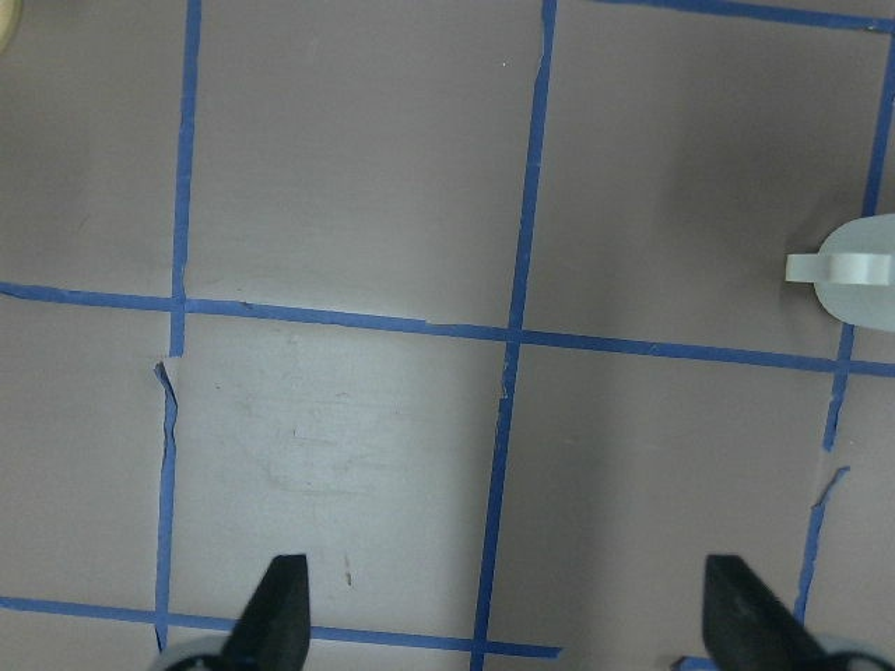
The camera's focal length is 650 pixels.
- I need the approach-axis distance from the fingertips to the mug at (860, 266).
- 22.6 cm
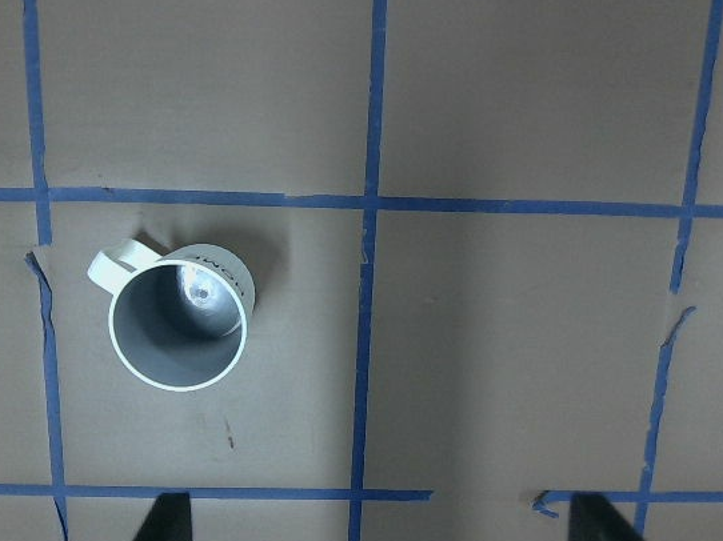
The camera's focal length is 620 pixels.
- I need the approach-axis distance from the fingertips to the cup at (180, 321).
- 30.7 cm
